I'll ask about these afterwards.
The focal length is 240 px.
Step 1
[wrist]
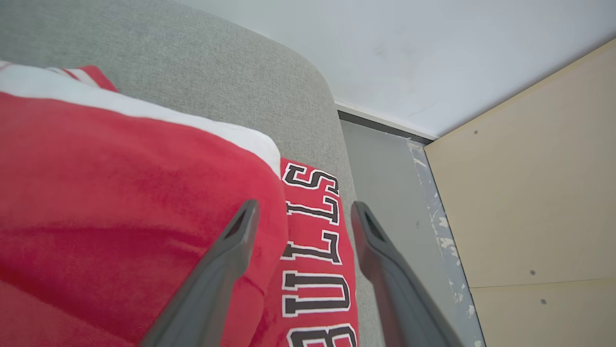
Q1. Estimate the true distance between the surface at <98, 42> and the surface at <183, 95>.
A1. ~7.6 centimeters.

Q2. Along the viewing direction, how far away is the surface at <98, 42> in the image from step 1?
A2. ~18.2 centimeters.

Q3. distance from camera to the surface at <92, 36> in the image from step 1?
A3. ~18.1 centimeters.

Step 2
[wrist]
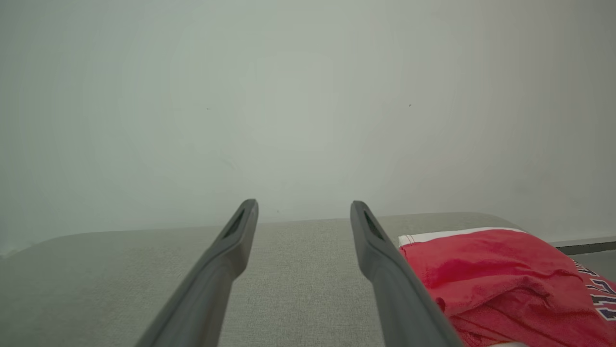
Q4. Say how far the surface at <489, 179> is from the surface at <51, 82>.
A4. ~123.4 centimeters.

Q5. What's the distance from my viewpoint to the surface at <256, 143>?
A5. ~64.3 centimeters.

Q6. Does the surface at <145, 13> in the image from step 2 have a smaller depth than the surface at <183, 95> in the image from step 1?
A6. No.

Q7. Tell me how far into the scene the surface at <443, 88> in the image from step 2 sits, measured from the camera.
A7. ~54.2 centimeters.

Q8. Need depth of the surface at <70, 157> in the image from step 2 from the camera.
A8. ~72.1 centimeters.

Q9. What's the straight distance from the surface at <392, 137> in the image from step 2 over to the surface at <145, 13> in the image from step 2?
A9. ~68.6 centimeters.

